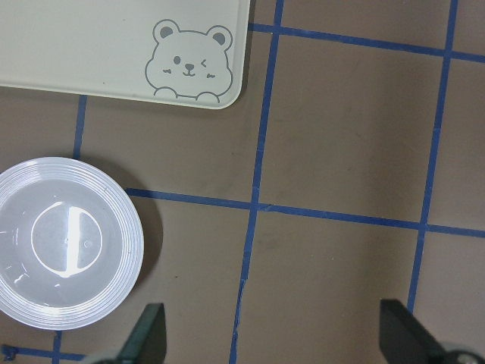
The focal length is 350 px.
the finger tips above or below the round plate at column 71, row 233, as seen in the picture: below
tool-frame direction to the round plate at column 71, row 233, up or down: down
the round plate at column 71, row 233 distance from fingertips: 40 cm
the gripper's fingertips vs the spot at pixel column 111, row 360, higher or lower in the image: higher
